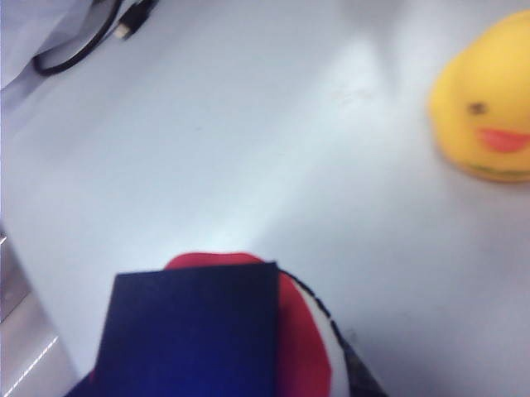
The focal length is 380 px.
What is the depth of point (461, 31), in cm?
14.6
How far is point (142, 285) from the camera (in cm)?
7.0
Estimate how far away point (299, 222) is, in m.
0.14
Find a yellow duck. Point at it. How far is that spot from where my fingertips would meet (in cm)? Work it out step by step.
Where the fingertips would meet: pixel (234, 343), depth ≈ 9.6 cm
Yellow duck: pixel (479, 105), depth ≈ 9.2 cm
Forward = object depth - fingertip depth = 9.2 - 9.6 = -0.4 cm
Right of the fingertips ≈ 6.0 cm
Down from the fingertips ≈ -6.0 cm
Straight-line distance = √(forward² + right² + down²) = √((-0.4)² + 6.0² + (-6.0)²) = 8.5 cm
